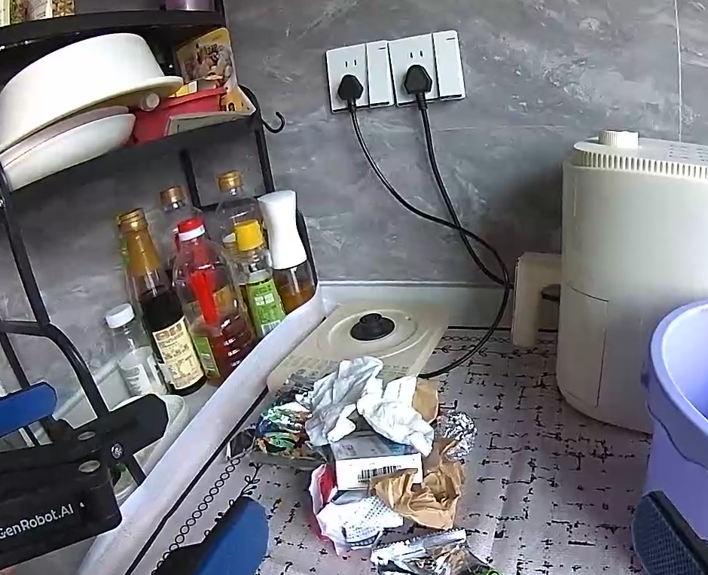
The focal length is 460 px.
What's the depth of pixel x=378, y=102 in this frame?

562 millimetres

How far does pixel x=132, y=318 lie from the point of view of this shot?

576 millimetres

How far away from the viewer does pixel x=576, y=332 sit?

375 millimetres

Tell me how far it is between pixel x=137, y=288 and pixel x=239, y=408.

202 millimetres

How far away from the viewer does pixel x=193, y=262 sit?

542 millimetres

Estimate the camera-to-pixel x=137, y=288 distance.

548 millimetres

